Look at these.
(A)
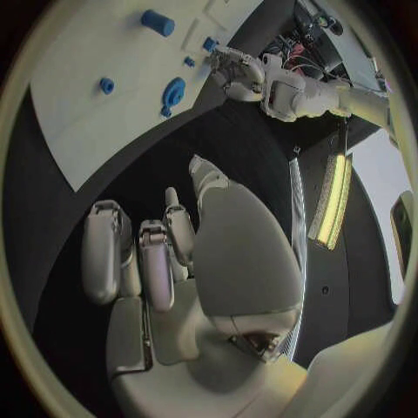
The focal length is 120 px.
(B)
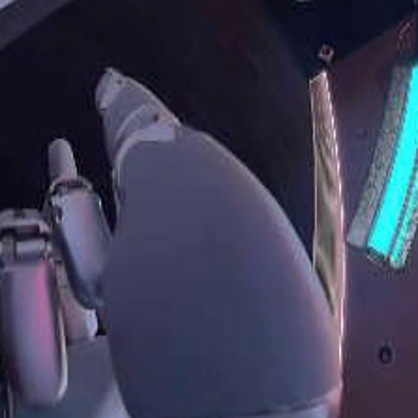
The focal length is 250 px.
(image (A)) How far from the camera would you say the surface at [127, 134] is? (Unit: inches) Close to 7.3 inches.
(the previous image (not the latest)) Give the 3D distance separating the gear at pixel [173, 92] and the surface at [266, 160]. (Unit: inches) Approximately 60.6 inches.
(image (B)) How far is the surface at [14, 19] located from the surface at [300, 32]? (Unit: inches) Straight line: 101.5 inches.
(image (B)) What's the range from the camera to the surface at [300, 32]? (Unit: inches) 86.7 inches or so.
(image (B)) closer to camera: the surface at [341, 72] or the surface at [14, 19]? Pretty sure it's the surface at [14, 19].
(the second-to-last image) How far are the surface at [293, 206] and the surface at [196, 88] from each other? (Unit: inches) I'd say 71.6 inches.
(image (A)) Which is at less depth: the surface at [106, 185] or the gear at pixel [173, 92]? Closer: the gear at pixel [173, 92]
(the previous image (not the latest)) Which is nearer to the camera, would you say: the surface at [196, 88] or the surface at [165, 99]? The surface at [165, 99].
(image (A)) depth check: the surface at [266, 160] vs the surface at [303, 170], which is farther The surface at [303, 170], by depth.
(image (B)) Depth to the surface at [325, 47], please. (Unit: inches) Estimated at 88.5 inches.
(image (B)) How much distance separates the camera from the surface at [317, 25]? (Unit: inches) 84.9 inches from the camera.
